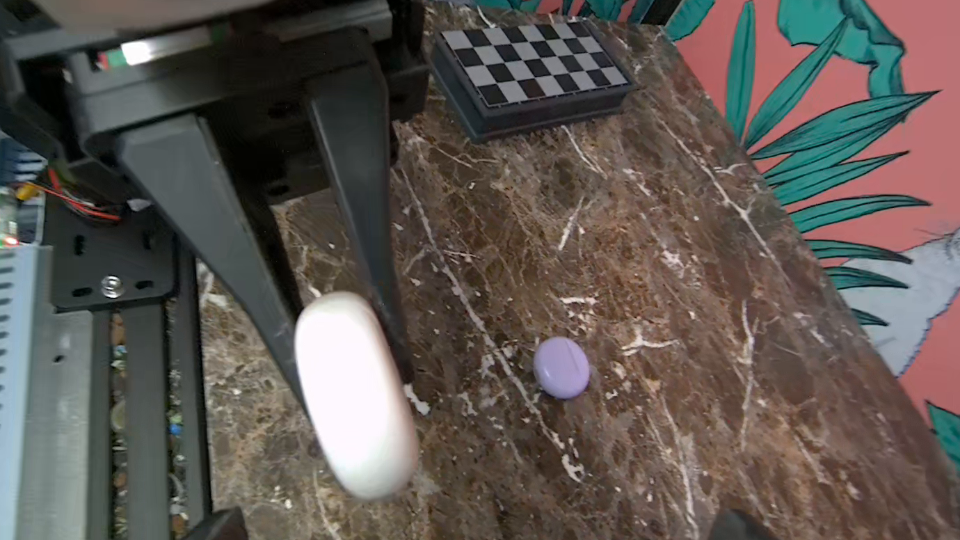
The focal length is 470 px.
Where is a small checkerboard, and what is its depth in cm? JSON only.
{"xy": [528, 76], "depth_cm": 53.8}
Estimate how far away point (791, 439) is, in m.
0.458
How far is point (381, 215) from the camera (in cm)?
12.5
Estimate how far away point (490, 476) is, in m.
0.349
